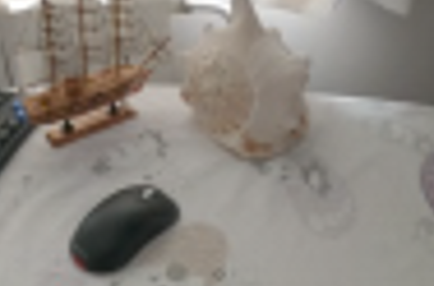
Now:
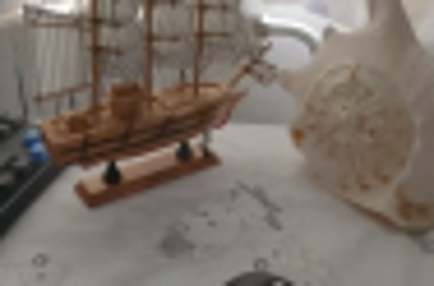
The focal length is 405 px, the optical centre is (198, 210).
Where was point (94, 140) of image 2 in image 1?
[54, 110]
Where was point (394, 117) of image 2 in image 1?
[240, 87]
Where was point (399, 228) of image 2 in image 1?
[244, 157]
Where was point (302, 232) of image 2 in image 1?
[178, 160]
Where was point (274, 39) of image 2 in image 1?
[195, 15]
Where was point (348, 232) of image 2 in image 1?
[209, 160]
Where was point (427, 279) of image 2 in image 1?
[254, 190]
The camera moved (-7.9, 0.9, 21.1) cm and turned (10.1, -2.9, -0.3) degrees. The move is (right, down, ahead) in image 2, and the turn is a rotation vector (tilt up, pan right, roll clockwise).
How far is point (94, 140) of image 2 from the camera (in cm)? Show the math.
In image 1: (54, 110)
Lens distortion: too large to triangulate
Depth by eye ≈ 27.8 cm
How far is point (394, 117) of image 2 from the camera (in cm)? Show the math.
In image 1: (240, 87)
Lens distortion: too large to triangulate
Depth by eye ≈ 29.2 cm
